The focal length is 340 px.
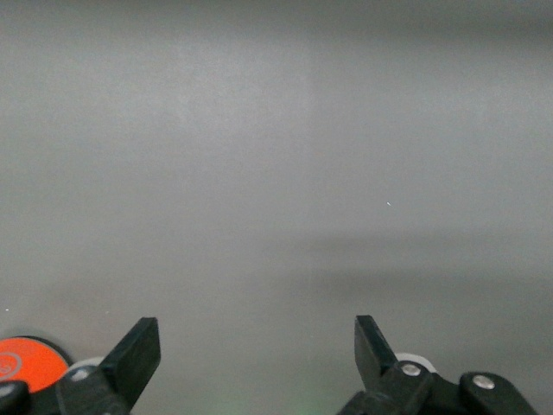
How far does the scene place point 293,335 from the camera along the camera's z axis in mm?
625

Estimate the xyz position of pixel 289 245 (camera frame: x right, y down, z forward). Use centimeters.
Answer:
(1.7, 6.0, 59.4)

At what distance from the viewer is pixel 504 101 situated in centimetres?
55.1

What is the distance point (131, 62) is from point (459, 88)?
0.537 m

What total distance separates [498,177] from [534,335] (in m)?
0.314

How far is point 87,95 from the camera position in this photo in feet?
1.796

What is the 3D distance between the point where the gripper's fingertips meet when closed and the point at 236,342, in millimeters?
503

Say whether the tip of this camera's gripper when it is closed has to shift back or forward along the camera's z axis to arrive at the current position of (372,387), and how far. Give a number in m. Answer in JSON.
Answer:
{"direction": "back", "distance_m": 0.045}

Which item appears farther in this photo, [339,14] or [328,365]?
[328,365]

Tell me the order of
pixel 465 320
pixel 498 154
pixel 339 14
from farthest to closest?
pixel 465 320 > pixel 498 154 > pixel 339 14

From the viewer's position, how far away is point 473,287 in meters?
0.609

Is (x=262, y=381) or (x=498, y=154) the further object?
(x=262, y=381)

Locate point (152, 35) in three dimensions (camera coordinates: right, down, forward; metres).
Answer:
(-0.203, -0.280, 0.531)

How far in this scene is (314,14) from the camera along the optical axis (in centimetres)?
52.6

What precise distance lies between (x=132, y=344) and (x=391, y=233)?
530mm

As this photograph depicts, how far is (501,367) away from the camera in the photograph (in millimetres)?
636

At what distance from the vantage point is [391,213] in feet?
1.919

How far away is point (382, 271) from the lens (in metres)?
0.603

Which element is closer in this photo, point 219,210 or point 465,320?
point 219,210

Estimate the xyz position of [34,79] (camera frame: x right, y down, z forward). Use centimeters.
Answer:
(-40.0, -21.6, 54.3)

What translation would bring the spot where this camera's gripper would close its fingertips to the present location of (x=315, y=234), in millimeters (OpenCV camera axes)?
(75, -21, 427)

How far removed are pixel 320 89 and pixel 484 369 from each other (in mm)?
607

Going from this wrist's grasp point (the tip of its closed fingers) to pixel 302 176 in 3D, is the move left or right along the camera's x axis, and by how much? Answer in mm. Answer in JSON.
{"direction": "right", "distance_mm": 51}

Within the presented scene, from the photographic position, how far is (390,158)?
1.862 ft

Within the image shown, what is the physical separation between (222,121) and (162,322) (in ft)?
1.247

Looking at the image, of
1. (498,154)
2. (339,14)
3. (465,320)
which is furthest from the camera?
(465,320)

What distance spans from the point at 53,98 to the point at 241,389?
24.31 inches
